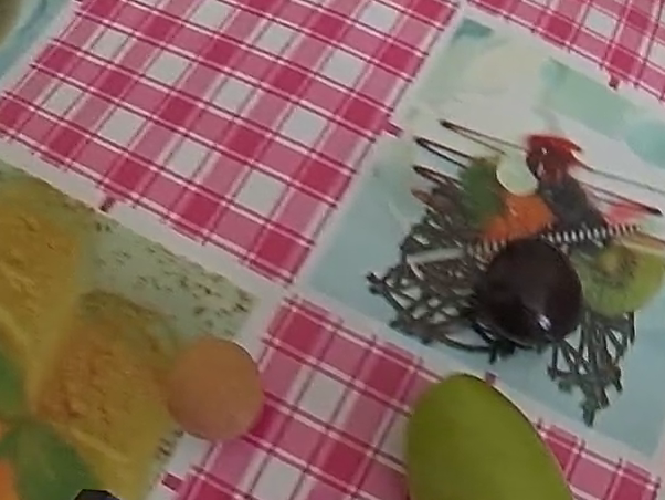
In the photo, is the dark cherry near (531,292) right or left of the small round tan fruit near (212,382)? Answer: Right.
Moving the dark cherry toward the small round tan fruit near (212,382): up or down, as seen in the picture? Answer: Down.
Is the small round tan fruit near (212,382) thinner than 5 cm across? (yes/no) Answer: Yes.
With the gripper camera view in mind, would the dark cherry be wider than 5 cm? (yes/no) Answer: No.
